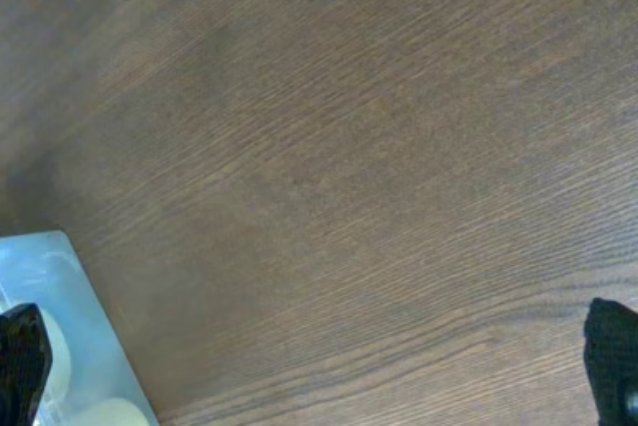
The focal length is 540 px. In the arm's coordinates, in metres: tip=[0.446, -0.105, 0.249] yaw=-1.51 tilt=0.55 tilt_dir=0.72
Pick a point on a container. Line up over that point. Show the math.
Container: pixel (10, 282)
Where the gripper would land: (448, 193)
Offset right in the picture ≈ -0.289 m
Offset up in the picture ≈ -0.069 m
Picture right, in the arm's axes = (cos(yaw), sin(yaw)) = (cos(-1.51), sin(-1.51)) = (0.061, -0.998)
Picture up, in the arm's axes = (-sin(yaw), cos(yaw)) = (0.998, 0.061)
Move = offset right · picture right + offset up · picture up = -0.289 · (0.061, -0.998) + (-0.069) · (0.998, 0.061) = (-0.086, 0.284) m
New position = tip + move = (0.446, -0.105) + (-0.086, 0.284) = (0.360, 0.179) m
Distance to move = √((-0.086)² + 0.284²) = 0.297 m
Lined up to begin with (within 0.02 m)? 0.297 ≥ 0.02, so no
